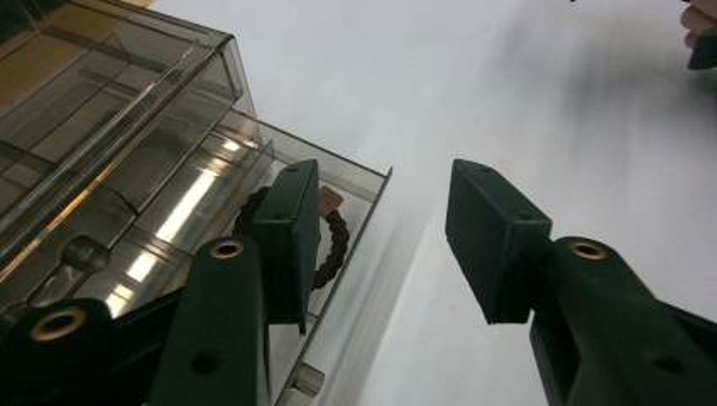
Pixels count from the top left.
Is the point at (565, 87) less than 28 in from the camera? Yes.
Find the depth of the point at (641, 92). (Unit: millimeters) Around 308 mm.
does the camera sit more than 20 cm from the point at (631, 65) Yes.
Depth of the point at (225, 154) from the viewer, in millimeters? Estimated at 191 mm.
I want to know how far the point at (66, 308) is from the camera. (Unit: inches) Looks like 2.4 in.
